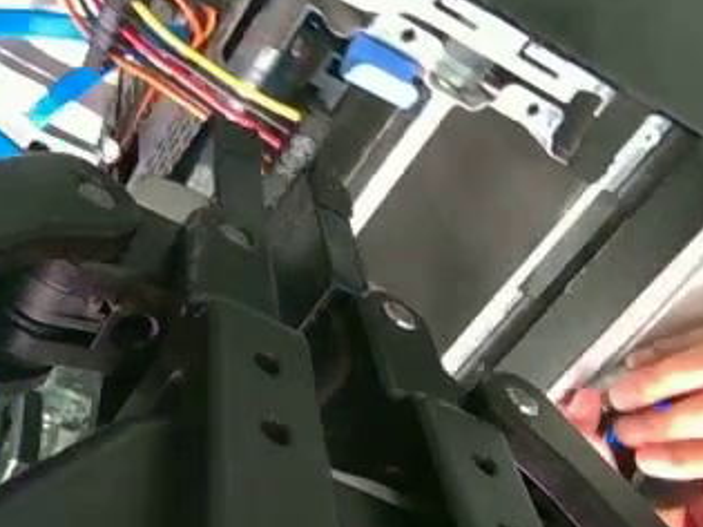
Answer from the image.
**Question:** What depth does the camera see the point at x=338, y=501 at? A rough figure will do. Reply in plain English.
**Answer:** About 90 mm.

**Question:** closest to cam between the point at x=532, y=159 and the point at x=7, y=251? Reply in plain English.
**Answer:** The point at x=7, y=251 is closer.

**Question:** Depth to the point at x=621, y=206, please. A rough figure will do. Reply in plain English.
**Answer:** The depth is 214 mm.

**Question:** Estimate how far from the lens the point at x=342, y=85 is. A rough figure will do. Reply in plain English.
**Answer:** The point at x=342, y=85 sits about 200 mm away.

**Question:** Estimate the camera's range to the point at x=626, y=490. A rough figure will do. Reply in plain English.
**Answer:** That's 114 mm.

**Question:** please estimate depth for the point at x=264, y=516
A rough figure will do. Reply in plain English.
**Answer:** 71 mm or so.

